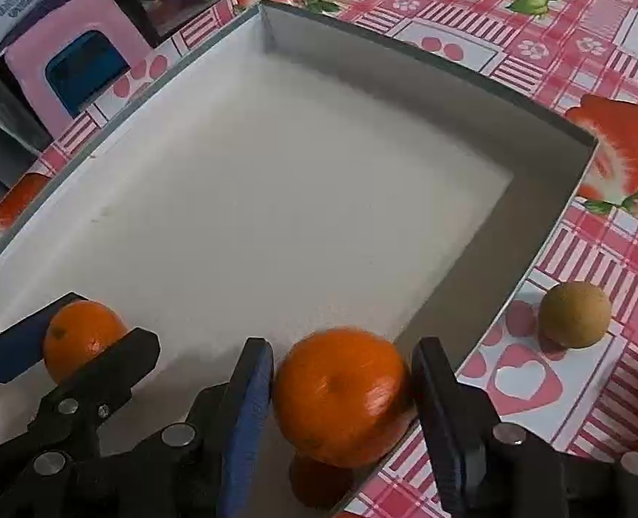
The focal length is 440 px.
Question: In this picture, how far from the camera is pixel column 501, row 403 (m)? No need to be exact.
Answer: approx. 0.15 meters

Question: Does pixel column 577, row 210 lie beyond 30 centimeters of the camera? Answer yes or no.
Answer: no

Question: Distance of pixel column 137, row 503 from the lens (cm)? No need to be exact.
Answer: approx. 6 centimeters

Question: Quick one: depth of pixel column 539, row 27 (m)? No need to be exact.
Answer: approx. 0.23 meters

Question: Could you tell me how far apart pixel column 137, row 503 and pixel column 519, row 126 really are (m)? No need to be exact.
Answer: approx. 0.19 meters

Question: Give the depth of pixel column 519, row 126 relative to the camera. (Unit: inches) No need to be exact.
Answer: approx. 7 inches

